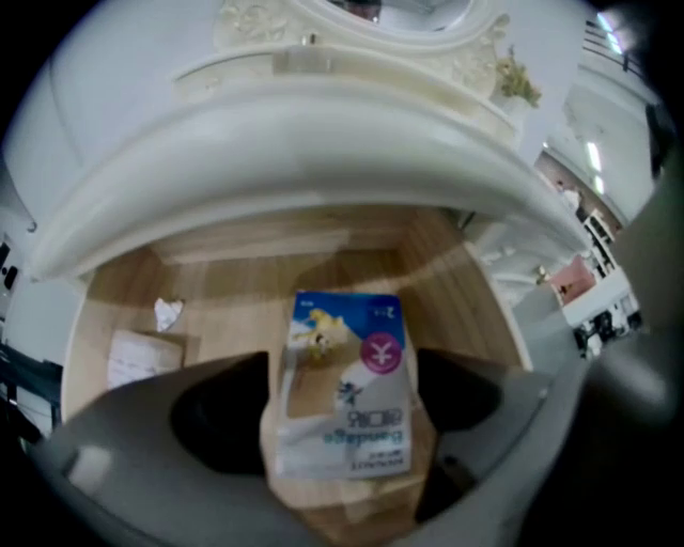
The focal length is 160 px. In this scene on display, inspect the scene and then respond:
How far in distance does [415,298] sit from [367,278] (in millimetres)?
47

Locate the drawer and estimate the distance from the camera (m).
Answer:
(215, 284), 0.132 m

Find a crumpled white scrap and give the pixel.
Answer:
[167,312]

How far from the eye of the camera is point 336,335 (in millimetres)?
104

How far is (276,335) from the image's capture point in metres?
0.116

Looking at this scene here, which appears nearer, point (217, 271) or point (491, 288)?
point (491, 288)

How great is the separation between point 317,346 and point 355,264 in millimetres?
80

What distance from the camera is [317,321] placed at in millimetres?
109

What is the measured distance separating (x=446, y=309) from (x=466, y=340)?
0.086 feet

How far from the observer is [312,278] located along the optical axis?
0.142 m

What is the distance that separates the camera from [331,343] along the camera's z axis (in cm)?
10.1

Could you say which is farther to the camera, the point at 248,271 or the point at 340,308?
the point at 248,271

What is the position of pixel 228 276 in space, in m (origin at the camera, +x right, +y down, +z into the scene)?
(-0.111, 0.002, 0.138)

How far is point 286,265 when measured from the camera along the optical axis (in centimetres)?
14.7

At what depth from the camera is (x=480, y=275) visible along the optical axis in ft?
0.260

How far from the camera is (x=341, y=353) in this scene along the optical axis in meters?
0.097

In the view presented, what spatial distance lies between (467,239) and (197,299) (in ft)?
0.759

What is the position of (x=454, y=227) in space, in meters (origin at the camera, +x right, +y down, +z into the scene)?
(0.078, -0.033, 0.097)

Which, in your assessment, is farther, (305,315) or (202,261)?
(202,261)
